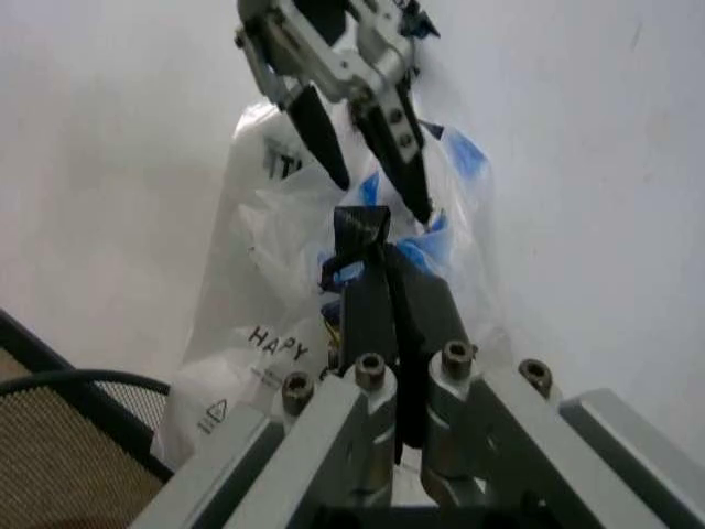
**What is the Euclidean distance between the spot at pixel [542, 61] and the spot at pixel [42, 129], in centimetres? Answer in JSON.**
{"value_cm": 79.4}

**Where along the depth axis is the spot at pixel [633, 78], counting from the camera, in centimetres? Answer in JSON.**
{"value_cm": 39.8}

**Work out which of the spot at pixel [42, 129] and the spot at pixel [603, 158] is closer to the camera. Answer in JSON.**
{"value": "spot at pixel [603, 158]"}

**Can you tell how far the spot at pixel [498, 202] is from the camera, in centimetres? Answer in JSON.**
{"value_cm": 44.2}

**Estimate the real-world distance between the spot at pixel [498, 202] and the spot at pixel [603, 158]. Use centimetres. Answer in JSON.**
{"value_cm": 11.9}

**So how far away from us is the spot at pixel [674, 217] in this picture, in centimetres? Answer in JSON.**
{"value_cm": 39.8}

